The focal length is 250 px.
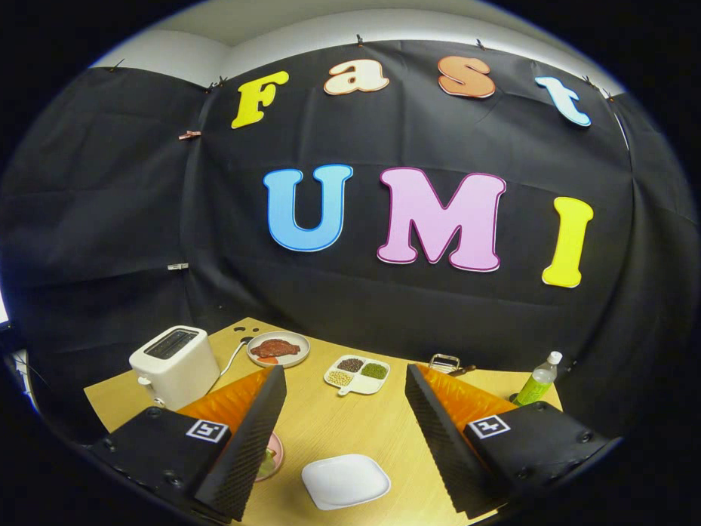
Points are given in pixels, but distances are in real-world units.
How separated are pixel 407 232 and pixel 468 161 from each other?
11.27 inches

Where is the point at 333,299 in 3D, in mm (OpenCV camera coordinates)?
(-56, 135, 794)

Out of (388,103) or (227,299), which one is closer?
(388,103)

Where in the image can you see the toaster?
[175, 366]

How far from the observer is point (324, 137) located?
0.689 metres

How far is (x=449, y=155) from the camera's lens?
22.51 inches

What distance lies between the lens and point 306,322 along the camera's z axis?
862 millimetres

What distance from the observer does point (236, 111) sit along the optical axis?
31.34 inches

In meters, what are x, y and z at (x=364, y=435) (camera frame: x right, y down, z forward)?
(0.031, 0.401, 0.386)

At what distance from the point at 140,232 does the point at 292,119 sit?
797mm

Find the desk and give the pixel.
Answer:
[341, 429]

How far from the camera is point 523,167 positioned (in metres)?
0.506

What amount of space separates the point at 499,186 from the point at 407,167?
25.9 centimetres

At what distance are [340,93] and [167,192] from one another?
860 mm

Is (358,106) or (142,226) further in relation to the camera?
(142,226)

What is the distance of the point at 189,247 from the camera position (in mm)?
963

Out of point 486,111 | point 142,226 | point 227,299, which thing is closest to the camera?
point 486,111

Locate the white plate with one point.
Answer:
[345,481]

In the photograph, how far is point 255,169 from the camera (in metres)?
0.808

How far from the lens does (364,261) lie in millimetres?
724
